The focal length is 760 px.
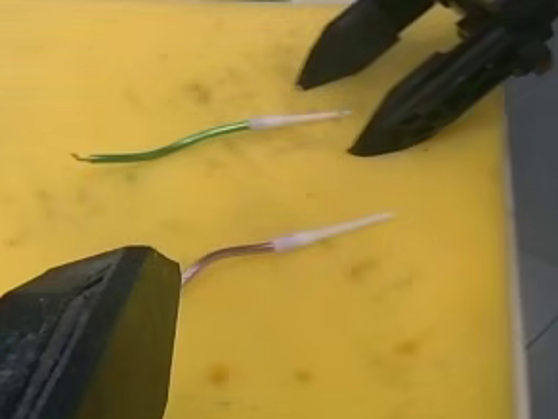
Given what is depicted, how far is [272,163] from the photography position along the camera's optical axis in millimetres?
292

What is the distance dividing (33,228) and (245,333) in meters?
0.094

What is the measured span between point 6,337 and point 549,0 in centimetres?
25.6

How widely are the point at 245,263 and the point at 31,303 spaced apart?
0.565ft

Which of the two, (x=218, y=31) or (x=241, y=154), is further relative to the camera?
(x=218, y=31)

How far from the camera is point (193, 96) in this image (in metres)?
0.337

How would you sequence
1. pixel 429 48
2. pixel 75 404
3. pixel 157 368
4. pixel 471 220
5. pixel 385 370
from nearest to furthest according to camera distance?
pixel 75 404, pixel 157 368, pixel 385 370, pixel 471 220, pixel 429 48

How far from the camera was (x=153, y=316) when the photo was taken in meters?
0.091

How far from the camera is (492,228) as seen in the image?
253 mm

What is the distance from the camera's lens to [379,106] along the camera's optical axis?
0.292m

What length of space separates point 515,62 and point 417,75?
39 millimetres

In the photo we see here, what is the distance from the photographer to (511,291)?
0.761 feet

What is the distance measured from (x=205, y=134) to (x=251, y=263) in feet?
0.259

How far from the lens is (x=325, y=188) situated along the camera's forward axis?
0.909 feet

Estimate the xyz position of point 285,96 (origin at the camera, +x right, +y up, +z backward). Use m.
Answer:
(0.003, 0.049, -0.332)

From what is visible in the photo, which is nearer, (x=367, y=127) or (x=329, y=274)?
(x=329, y=274)

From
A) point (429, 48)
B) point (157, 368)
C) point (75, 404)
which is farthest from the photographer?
point (429, 48)

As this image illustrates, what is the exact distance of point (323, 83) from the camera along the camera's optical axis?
0.336 metres

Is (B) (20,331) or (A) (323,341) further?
(A) (323,341)

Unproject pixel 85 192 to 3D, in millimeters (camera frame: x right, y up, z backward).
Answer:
(-71, 6, -287)

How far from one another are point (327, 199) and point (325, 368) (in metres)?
0.077

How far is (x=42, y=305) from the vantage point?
78mm

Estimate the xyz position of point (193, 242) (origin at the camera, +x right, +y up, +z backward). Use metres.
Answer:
(-0.028, -0.011, -0.259)
